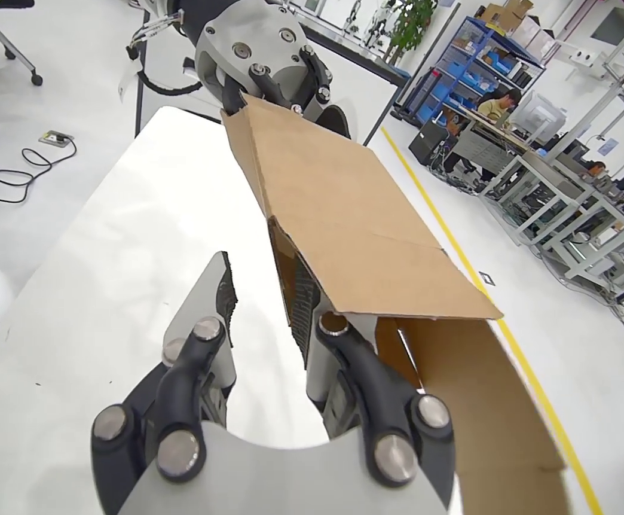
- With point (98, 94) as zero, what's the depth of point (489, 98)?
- The extra depth of point (489, 98) over point (98, 94) is 3.05 meters.
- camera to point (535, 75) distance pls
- From where the picture was taken, point (535, 75) is about 5.01 meters away.
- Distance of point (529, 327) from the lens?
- Point (529, 327) sits 2.16 meters from the camera.
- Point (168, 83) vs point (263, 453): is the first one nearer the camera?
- no
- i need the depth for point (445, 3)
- In camera coordinates, point (445, 3) has a depth of 5.12 meters.
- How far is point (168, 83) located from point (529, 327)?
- Taking depth into account, point (168, 83) and point (529, 327) are 2.66 meters apart.
